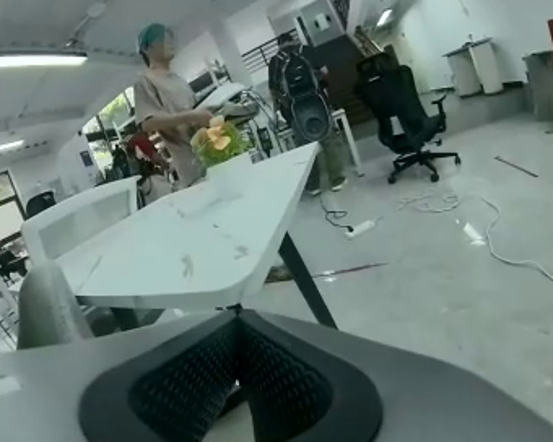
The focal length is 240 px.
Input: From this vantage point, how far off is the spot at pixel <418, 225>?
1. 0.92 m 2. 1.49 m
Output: 2
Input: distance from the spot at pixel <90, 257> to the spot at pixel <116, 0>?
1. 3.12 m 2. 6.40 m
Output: 1
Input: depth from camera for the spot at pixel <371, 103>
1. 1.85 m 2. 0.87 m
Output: 1
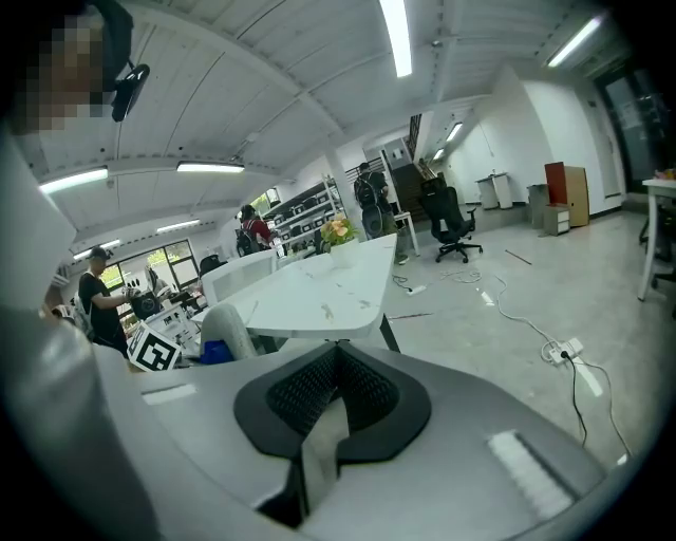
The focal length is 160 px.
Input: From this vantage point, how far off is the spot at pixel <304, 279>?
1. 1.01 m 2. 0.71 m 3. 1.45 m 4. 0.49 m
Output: 4
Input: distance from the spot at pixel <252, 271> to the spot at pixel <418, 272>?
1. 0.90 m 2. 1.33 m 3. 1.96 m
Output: 3
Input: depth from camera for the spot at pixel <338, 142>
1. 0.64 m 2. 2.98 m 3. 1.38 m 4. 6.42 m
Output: 2
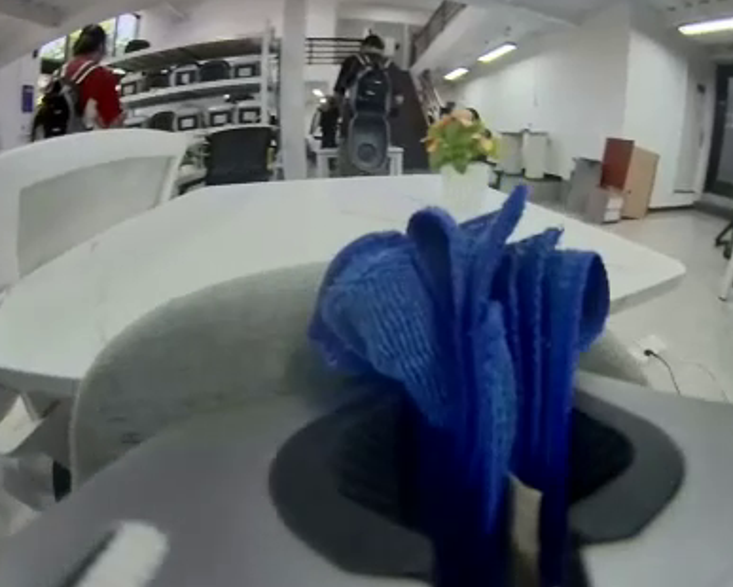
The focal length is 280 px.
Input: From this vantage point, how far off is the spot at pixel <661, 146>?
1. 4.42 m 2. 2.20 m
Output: 2
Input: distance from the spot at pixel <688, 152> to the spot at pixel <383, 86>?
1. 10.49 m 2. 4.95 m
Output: 2
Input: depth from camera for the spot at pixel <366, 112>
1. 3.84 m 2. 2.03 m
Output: 2
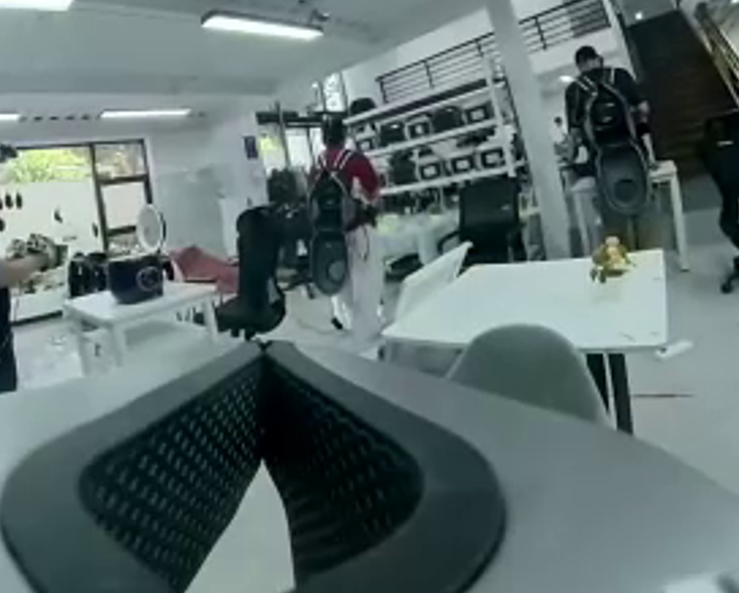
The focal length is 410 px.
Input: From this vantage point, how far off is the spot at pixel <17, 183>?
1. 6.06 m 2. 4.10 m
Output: 2
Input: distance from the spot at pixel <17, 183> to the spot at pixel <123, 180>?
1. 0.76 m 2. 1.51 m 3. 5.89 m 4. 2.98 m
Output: 2
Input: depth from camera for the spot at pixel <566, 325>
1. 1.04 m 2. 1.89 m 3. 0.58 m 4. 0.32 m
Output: 1
